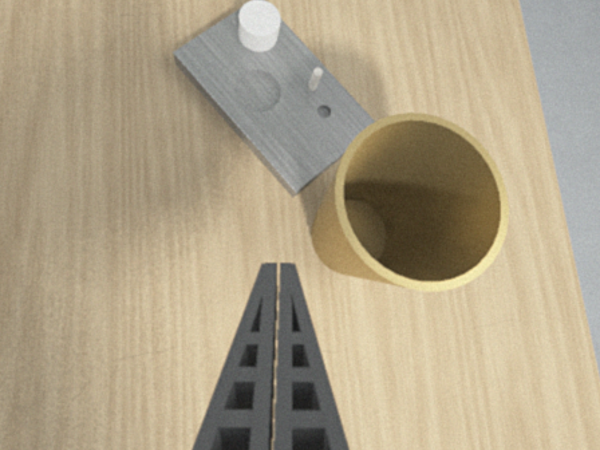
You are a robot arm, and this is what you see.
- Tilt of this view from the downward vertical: 15°
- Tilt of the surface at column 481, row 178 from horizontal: 83°
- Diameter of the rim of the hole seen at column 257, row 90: 2.6cm
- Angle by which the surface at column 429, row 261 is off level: 83°
